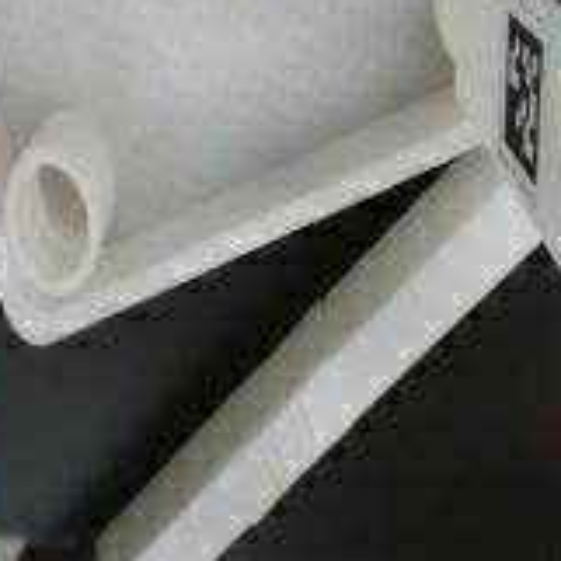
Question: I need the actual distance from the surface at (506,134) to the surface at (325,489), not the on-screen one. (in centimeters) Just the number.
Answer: 15.1

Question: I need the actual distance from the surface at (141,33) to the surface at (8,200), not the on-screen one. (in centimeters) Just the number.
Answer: 5.9

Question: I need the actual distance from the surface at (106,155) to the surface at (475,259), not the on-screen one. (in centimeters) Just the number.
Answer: 14.6

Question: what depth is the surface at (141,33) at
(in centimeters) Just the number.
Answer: 21.2

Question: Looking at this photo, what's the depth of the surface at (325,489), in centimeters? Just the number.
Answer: 27.2

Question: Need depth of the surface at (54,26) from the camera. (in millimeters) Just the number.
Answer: 210

